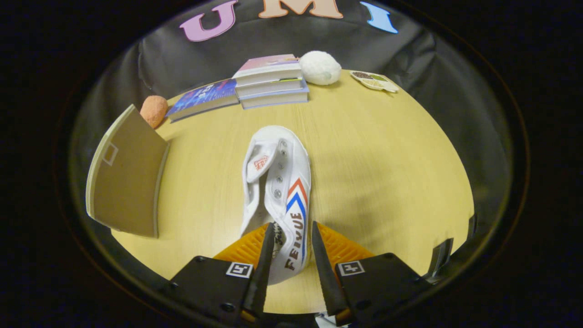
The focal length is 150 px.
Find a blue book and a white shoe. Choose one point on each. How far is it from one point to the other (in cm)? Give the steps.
Blue book: at (290, 96), depth ≈ 31.5 cm
White shoe: at (276, 190), depth ≈ 15.8 cm
Difference across the image ≈ 22.5 cm
Depth difference = 31.5 - 15.8 = 15.7 cm
Total distance = √(difference across the image² + depth difference²) = √(22.5² + 15.7²) = 27.4 cm
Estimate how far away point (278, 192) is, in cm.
15.8
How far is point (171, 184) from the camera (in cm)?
21.6
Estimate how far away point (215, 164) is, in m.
0.238
